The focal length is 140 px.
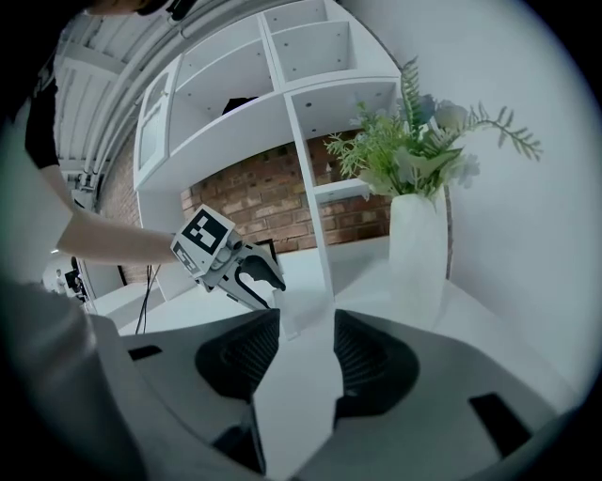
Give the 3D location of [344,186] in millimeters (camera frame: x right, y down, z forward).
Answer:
(77, -106, 258)

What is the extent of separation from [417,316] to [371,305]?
117mm

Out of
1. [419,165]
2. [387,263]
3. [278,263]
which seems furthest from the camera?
[278,263]

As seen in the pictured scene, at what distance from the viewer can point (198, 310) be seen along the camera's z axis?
14.47 inches

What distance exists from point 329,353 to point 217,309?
352mm

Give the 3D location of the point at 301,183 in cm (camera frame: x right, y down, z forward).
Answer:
(-1.2, -23.8, 55.8)

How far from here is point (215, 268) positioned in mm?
193

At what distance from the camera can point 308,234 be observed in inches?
23.49

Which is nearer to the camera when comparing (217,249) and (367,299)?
(217,249)

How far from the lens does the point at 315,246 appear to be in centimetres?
60.2

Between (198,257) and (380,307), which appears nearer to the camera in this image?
(198,257)

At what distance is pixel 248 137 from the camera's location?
0.379m

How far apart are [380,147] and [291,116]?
0.227 meters

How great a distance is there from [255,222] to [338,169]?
423 mm

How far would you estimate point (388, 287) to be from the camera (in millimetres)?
299

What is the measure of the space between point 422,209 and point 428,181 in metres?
0.031

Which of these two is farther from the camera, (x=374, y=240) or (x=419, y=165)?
(x=374, y=240)

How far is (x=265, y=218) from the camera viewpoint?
0.616 metres

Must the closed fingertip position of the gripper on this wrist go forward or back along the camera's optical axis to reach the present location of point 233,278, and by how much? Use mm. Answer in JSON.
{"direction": "forward", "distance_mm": 105}

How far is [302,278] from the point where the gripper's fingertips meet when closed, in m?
0.381

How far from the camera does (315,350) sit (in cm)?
18.9

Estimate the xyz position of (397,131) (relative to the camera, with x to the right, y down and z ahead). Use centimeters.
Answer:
(10.0, -12.0, 11.4)

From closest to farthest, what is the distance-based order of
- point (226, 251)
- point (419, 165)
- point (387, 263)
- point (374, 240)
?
1. point (419, 165)
2. point (226, 251)
3. point (387, 263)
4. point (374, 240)

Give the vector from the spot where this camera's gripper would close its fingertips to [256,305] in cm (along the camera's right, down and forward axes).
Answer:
(-7.1, 5.1, 10.5)

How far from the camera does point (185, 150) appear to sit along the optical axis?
32.1 cm

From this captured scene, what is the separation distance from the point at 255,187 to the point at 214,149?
0.777 feet

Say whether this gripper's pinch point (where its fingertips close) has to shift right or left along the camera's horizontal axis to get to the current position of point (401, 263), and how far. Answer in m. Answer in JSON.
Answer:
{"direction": "right", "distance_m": 0.132}
